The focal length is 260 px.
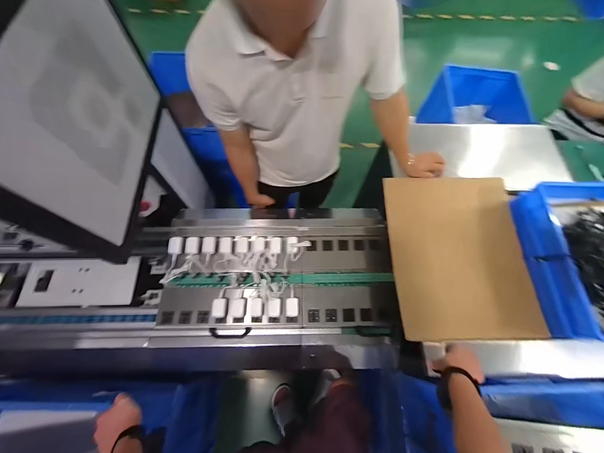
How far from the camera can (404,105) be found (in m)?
0.731

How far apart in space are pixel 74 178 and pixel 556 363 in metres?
1.498

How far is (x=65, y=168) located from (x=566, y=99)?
190.7cm

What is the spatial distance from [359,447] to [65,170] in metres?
1.005

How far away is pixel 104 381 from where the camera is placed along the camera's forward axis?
3.238 ft

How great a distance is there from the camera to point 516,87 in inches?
57.88

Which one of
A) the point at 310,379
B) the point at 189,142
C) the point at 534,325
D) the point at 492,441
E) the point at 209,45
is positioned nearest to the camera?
the point at 492,441

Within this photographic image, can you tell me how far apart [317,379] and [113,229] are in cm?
117.7

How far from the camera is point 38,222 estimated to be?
1.841 ft

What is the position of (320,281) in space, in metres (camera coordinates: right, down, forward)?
(0.065, 0.196, 0.941)

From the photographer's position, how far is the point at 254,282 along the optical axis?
0.887 meters

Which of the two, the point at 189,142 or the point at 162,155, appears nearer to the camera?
the point at 162,155

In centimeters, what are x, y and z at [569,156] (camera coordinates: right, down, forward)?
(109.2, -28.6, 107.2)

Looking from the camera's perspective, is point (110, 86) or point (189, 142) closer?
point (110, 86)

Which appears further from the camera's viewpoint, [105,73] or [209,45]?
[105,73]

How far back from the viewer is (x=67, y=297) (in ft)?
3.218

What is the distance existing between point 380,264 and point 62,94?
1.009 meters

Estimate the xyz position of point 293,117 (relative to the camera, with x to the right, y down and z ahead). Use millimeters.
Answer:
(-20, -264, 635)

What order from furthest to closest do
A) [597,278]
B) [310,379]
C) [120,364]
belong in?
[310,379]
[120,364]
[597,278]

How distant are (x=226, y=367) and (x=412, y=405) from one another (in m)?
0.758

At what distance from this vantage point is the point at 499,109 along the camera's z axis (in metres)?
1.536

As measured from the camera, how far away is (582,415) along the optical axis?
639mm

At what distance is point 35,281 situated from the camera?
94.5cm
